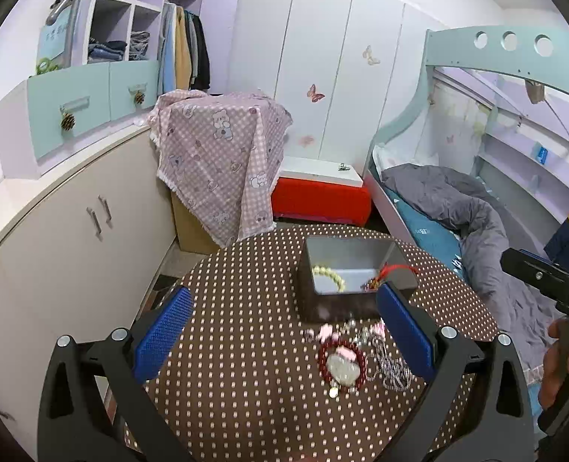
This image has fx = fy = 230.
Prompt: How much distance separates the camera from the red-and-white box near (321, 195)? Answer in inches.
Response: 57.5 in

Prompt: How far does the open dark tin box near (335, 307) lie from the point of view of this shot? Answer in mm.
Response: 251 mm

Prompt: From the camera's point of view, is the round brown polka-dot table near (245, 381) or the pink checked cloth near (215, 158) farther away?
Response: the pink checked cloth

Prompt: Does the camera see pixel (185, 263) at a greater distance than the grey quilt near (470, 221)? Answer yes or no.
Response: yes

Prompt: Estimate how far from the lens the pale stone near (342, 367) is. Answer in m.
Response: 0.220 m

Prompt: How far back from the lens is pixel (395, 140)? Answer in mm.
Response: 1524 mm

